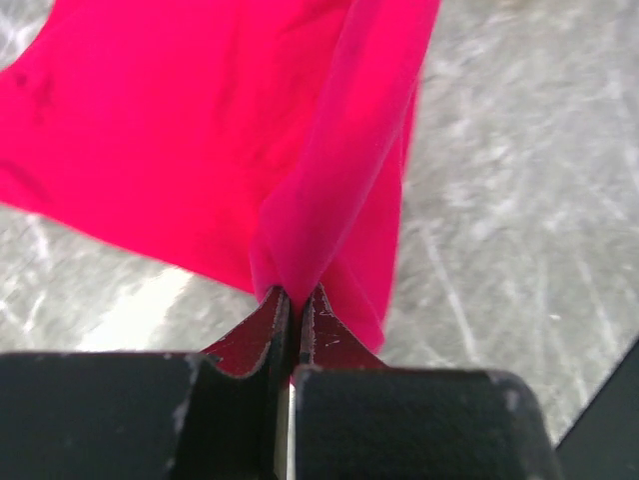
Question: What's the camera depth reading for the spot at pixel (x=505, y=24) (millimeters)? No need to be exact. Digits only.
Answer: 339

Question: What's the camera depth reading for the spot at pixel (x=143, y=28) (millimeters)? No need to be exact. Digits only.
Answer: 272

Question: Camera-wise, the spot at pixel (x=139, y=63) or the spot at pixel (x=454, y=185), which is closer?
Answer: spot at pixel (x=139, y=63)

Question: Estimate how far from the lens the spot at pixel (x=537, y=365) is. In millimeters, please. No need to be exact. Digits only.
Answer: 324

